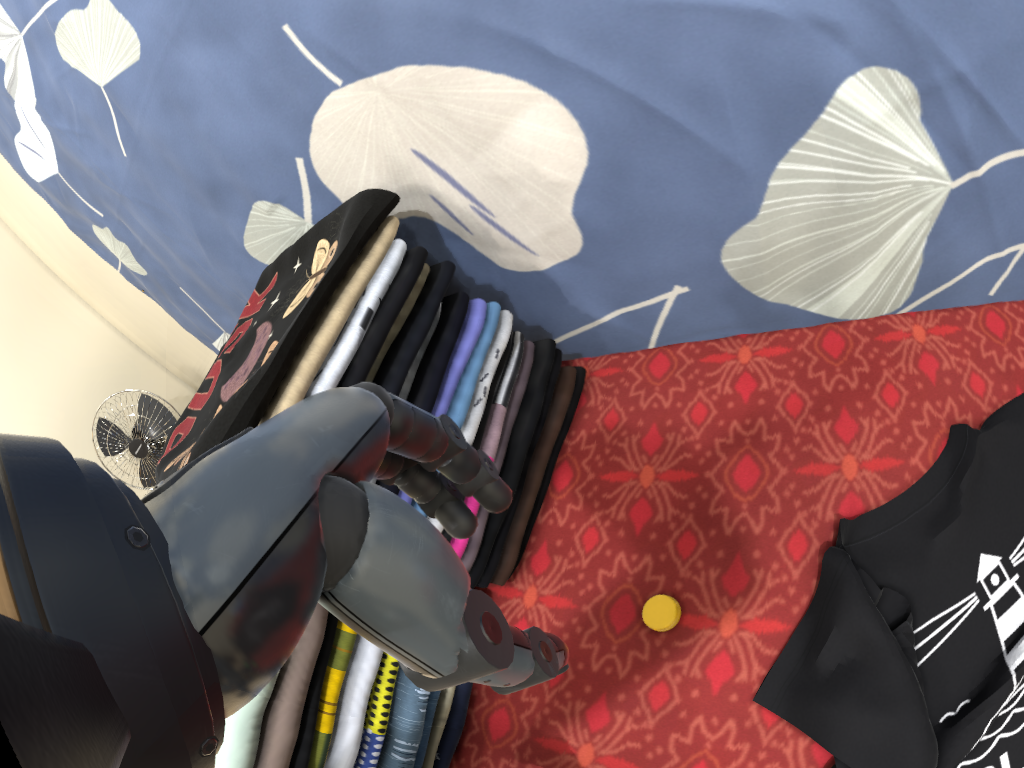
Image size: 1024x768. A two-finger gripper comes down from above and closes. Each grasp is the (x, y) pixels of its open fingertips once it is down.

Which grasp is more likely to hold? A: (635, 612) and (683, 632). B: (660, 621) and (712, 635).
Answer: A

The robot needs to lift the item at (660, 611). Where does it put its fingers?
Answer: [[648, 640], [677, 586]]

